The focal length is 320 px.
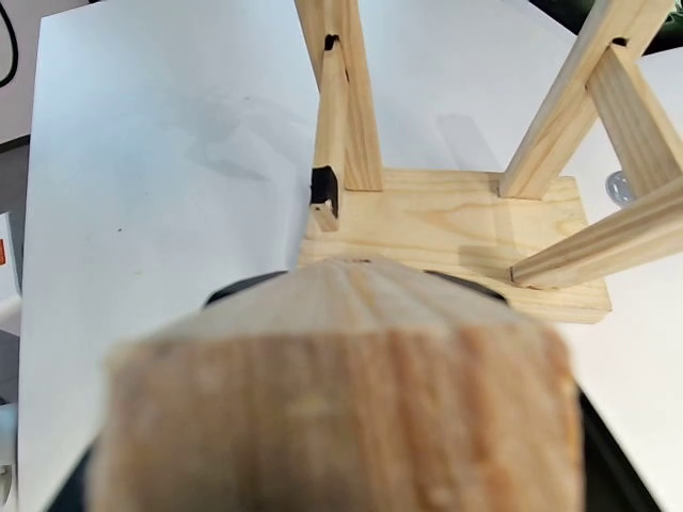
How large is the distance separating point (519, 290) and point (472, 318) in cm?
20.3

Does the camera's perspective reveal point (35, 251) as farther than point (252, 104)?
No

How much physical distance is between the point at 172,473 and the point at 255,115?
420mm

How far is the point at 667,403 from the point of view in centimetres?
22.1

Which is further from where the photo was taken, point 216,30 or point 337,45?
point 216,30

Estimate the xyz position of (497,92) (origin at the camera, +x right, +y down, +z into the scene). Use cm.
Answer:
(18.7, -22.2, 40.1)

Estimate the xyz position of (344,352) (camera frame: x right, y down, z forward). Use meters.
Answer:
(0.000, 0.014, 0.057)

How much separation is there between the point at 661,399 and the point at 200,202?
0.419m

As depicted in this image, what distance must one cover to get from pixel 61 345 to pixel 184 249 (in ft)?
0.399

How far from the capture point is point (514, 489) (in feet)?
0.162

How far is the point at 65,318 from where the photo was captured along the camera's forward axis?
27.6 cm

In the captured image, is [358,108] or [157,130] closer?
[358,108]

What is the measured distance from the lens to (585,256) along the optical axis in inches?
6.64

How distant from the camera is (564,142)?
0.221 m

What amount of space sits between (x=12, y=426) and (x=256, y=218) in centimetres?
24.5

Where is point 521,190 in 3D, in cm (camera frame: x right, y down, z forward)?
(14.3, -6.7, 26.6)

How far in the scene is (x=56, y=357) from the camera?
0.259 m

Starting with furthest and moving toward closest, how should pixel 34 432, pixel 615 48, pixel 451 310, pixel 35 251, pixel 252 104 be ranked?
pixel 252 104 > pixel 35 251 > pixel 34 432 > pixel 615 48 > pixel 451 310

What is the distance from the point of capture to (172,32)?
1.656 ft

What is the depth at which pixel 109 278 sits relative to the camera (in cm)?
29.3

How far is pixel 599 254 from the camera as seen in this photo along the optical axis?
16.1 cm

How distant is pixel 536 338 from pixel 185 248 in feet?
1.022

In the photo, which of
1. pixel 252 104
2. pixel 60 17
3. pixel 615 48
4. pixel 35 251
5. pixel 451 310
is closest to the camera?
pixel 451 310
